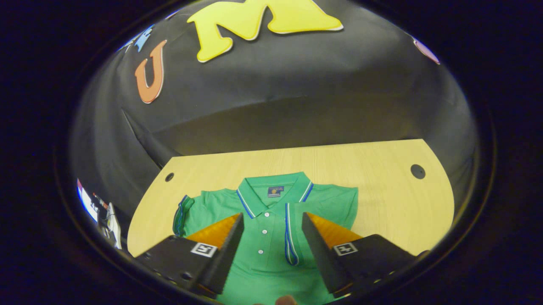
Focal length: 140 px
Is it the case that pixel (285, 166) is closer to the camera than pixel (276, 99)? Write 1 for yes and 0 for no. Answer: 0
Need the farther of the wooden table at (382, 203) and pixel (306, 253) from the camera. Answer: The wooden table at (382, 203) is the more distant one.
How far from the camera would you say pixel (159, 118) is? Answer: It's roughly 36.6 cm from the lens.
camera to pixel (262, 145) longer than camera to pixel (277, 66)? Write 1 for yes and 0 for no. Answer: 1
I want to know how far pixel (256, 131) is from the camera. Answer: The camera is 37.1 cm from pixel (256, 131).
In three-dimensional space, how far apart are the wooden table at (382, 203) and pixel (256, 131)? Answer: Approximately 37.9 cm.
